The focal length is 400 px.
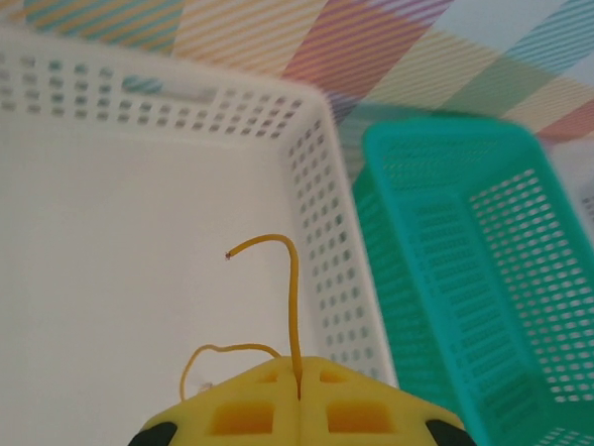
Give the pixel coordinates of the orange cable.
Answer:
(292, 299)

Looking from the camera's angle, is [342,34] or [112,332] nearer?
[112,332]

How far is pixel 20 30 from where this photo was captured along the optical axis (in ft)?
0.794

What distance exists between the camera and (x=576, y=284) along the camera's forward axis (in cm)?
41.4

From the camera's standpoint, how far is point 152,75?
281 millimetres

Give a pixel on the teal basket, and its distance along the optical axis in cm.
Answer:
(434, 268), 43.5 cm

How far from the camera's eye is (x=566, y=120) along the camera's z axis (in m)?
0.472

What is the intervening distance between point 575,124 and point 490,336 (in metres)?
0.282

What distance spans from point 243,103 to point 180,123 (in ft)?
0.185

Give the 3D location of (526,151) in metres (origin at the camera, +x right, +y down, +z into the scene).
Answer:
(0.258, -0.080, 0.442)

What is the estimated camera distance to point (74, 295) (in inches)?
10.53

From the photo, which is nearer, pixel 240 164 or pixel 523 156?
pixel 240 164

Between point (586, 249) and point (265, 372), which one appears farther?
point (586, 249)

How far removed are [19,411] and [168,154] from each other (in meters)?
0.208

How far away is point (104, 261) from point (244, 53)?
0.184 m

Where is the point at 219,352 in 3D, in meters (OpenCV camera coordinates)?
(-0.059, 0.098, 0.298)

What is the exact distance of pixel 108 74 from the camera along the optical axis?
0.273 meters

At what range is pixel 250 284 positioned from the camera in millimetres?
330

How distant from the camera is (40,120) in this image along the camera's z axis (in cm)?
28.9

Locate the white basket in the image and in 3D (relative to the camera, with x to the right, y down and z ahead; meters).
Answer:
(323, 238), at (0.022, 0.013, 0.332)
